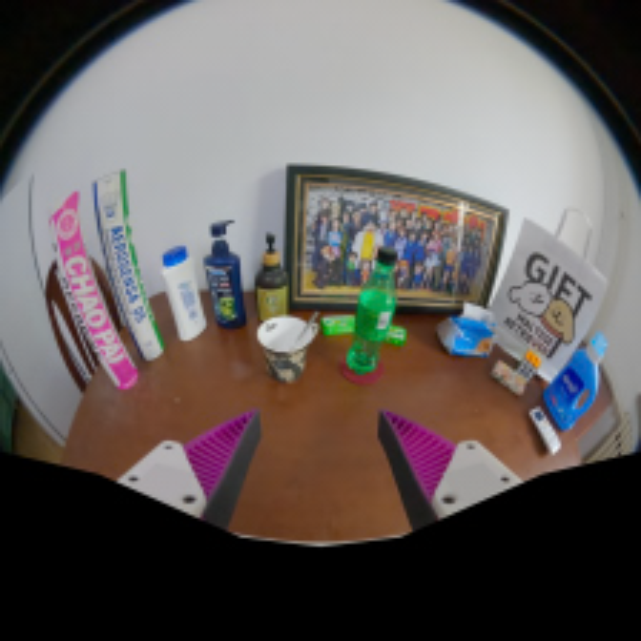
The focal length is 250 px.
Prompt: Is pixel (476, 370) nearer than 30 centimeters to the camera or not?
Response: No.

Prompt: Which of pixel (307, 396) or pixel (319, 313) is the shorter distance from the camera?
Response: Pixel (307, 396) is closest.

Prompt: What's the range from the camera to pixel (459, 267) in centimeters?
Response: Maybe 61.4 centimeters.

Prompt: Pixel (344, 456) or pixel (118, 327): which one is farther away from the camera?
Response: The more distant is pixel (118, 327).

Prompt: How far back from the lens is pixel (301, 250) in centimeters?
Response: About 56.9 centimeters.

Prompt: Pixel (307, 396) is how far from pixel (301, 250) in centimeters?
Response: Best guess: 32.8 centimeters.

